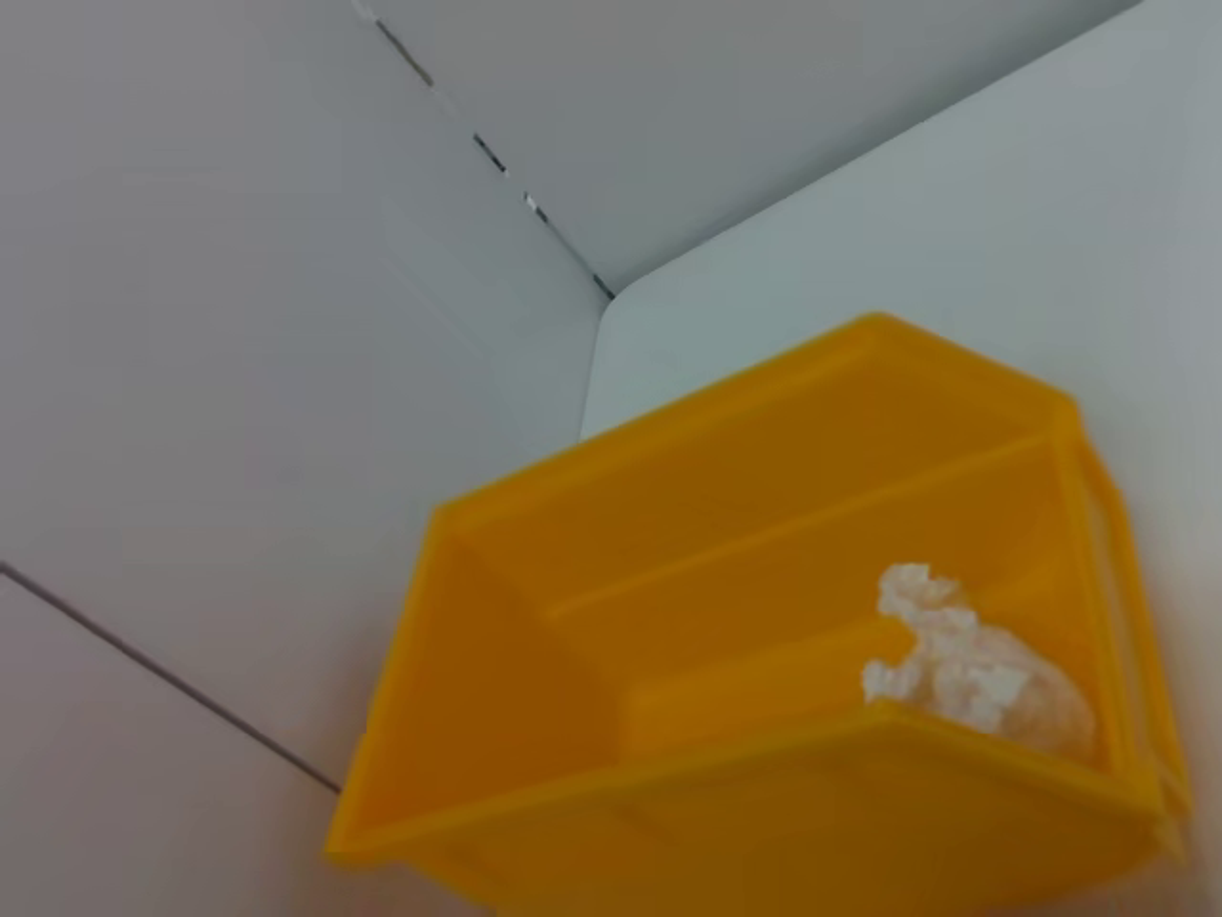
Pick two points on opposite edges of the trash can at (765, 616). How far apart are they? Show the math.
Real size ~ 22.6 cm
Endpoints: (401, 616), (1150, 616)
Apparent size = 1150 - 401 = 749 px
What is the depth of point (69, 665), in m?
0.348
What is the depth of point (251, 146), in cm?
50.3
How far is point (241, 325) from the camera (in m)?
0.458
